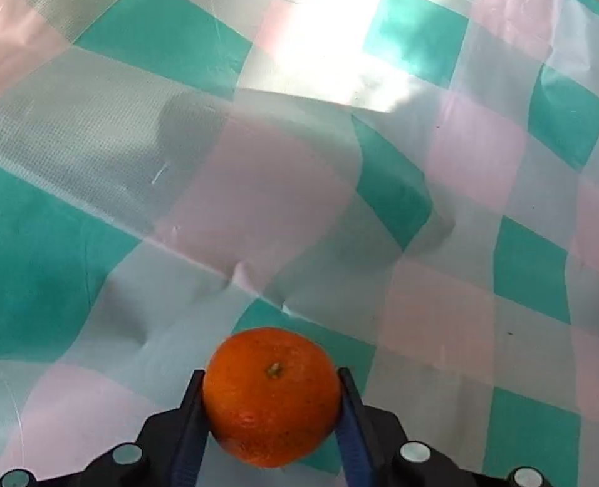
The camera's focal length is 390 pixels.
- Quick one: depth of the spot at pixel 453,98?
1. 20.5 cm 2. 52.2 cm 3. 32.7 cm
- 1
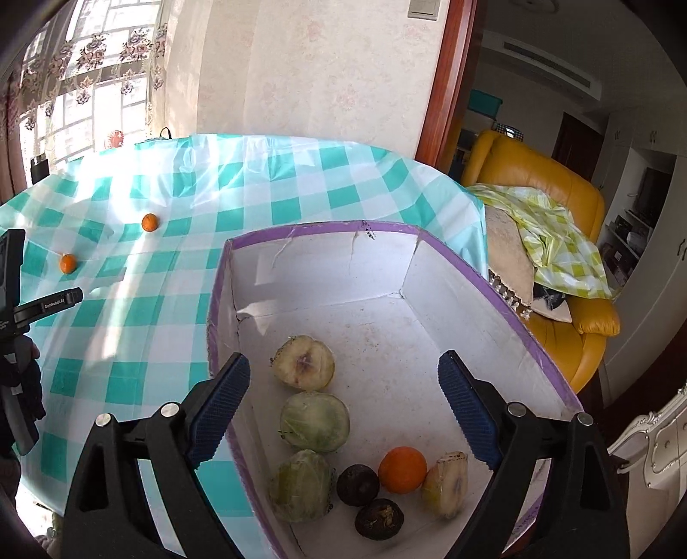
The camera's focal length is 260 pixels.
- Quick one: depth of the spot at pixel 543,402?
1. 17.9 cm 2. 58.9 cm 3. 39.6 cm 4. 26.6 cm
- 1
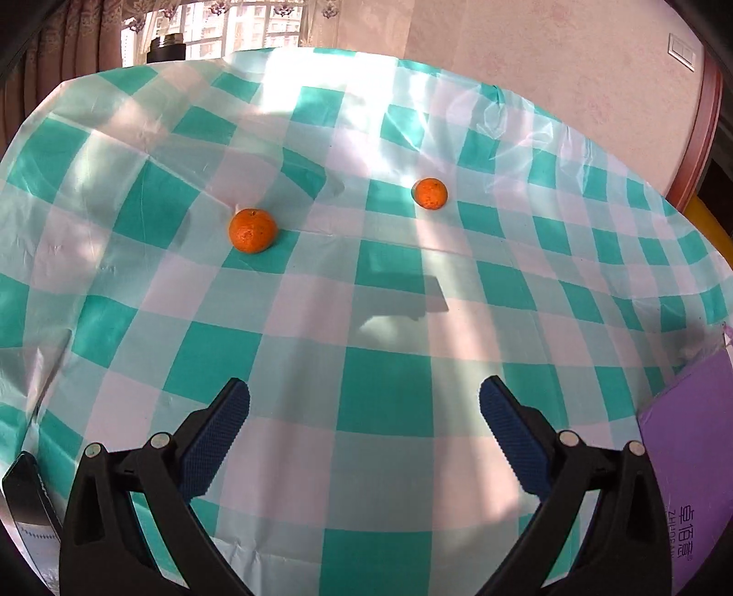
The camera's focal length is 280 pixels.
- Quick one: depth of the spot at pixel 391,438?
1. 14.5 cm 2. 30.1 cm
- 1
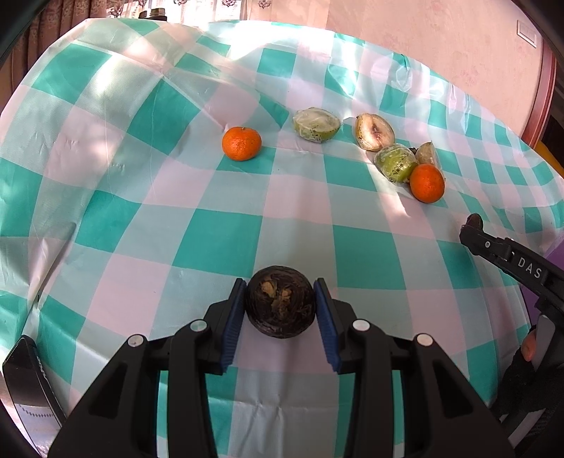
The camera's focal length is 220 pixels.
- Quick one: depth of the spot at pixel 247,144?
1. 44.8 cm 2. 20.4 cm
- 2
